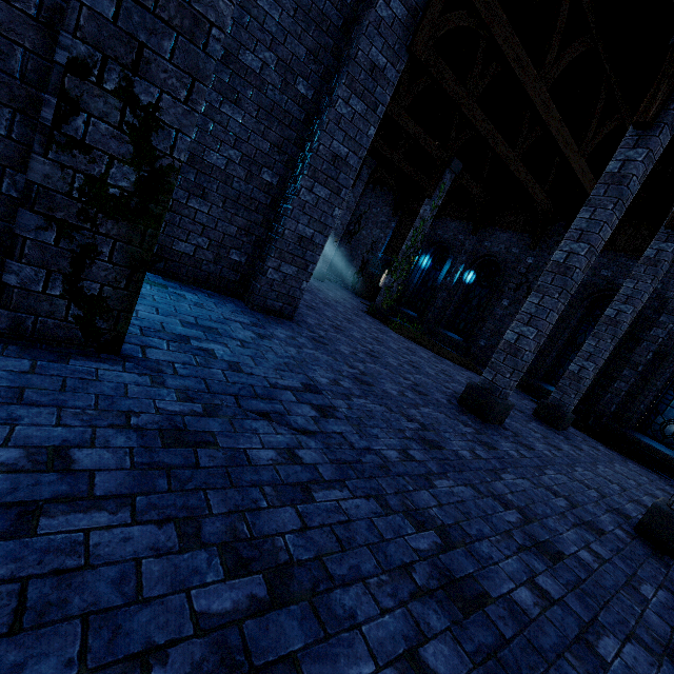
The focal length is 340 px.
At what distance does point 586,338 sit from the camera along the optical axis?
40.5ft

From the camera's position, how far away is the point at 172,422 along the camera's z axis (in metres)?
2.46

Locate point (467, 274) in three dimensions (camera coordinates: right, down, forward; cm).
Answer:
(621, -299, 1608)

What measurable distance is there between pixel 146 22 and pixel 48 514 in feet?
9.60

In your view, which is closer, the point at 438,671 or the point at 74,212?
the point at 438,671

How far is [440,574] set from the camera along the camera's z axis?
2236 millimetres

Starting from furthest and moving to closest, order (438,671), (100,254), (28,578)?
(100,254), (438,671), (28,578)

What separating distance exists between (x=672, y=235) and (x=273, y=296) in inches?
372

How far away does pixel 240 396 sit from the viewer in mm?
3271

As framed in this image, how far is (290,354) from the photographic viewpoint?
199 inches

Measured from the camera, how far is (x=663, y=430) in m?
10.3

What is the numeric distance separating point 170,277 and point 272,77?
372cm

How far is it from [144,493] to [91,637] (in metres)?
0.69

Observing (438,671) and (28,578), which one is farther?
(438,671)

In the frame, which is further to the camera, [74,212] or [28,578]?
[74,212]

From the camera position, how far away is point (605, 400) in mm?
11172

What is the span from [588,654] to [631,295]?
351 inches

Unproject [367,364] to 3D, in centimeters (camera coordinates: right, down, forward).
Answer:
(58, 54, 648)

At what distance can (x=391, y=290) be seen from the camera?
14602 mm

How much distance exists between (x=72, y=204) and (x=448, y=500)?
389 centimetres

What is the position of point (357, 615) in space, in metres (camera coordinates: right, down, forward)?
(0.10, 1.42, 1.72)

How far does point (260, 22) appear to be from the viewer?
5.11 m

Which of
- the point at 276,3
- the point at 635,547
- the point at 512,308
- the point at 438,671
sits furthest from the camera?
the point at 512,308
